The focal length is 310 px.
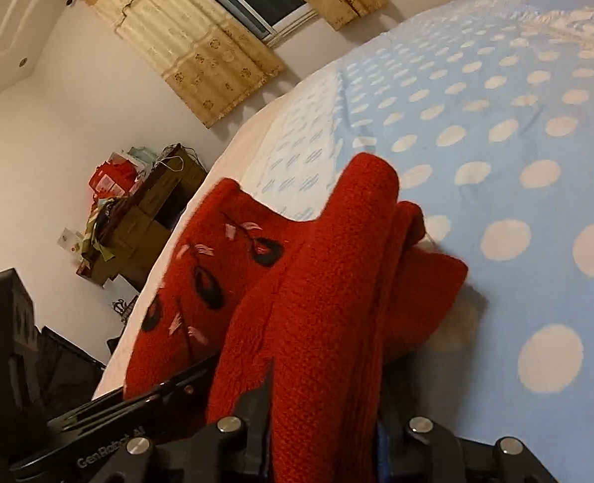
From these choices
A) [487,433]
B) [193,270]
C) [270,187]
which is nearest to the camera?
[487,433]

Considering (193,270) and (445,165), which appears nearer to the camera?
(193,270)

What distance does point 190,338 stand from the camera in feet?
0.55

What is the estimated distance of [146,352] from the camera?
0.16 meters

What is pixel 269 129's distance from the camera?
2.628 ft

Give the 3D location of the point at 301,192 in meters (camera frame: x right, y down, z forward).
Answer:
(0.005, -0.061, 0.373)

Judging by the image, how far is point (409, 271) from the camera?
12.3cm

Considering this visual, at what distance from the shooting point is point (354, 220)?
0.338ft

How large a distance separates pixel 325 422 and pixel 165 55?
2.49m

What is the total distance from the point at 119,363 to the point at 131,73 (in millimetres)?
2429

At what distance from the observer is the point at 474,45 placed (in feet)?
1.17

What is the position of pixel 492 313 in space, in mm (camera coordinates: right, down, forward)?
(90, 30, 118)

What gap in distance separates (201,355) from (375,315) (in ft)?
0.39

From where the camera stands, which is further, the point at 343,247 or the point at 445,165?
the point at 445,165

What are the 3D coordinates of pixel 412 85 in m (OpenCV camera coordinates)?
(0.161, -0.234, 0.386)

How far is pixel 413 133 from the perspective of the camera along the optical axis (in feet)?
0.95

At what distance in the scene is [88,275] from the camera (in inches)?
68.67

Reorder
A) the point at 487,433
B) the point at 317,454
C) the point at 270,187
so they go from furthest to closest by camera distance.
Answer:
1. the point at 270,187
2. the point at 487,433
3. the point at 317,454

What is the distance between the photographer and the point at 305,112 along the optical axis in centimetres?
65.5

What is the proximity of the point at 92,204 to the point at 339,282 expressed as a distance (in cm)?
255.7

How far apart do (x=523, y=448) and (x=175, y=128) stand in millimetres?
2655

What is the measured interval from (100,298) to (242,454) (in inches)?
87.48

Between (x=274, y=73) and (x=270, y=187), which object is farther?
(x=274, y=73)
